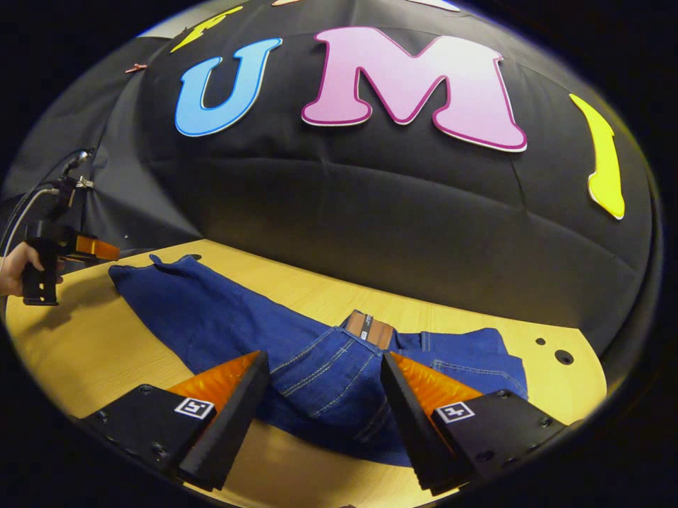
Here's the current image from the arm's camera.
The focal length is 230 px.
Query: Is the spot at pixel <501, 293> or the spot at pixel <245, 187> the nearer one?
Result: the spot at pixel <501, 293>
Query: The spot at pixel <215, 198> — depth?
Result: 481 mm
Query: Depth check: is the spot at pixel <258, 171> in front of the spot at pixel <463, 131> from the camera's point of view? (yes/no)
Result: no
